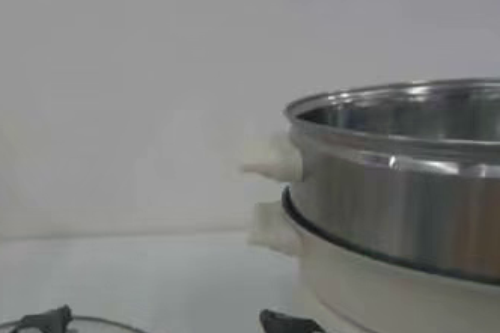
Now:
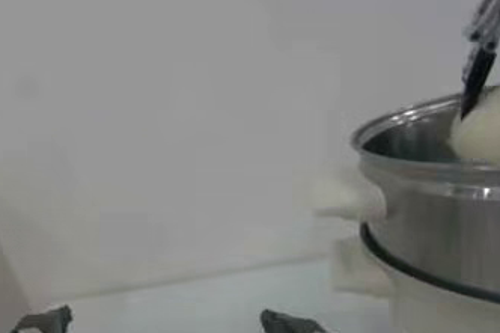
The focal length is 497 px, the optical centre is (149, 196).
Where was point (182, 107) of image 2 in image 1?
[145, 65]
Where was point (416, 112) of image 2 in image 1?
[350, 95]
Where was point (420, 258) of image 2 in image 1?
[324, 218]
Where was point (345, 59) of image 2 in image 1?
[306, 40]
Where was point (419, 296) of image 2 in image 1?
[319, 253]
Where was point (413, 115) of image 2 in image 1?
[347, 98]
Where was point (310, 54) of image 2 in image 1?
[274, 31]
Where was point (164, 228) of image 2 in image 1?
[113, 181]
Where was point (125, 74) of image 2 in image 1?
[93, 23]
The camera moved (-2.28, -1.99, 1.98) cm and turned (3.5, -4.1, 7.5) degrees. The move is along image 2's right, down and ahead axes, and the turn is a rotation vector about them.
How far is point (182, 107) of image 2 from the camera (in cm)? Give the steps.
In image 1: (145, 65)
Lens distortion: small
Without the rotation = (145, 65) rotated by (-3.5, 4.1, -7.5) degrees = (165, 96)
Disparity in x = 165 − 182 = -17 px
Pixels from centre = 165 − 149 = 16 px
Depth = (focal length × move right − pixels from centre × move ahead) / disparity = (497 × (-2.28) − 16 × 1.98) / (-17) = (-1133.16 − 31.68) / (-17) = -1164.84 / (-17) = 68.5 cm
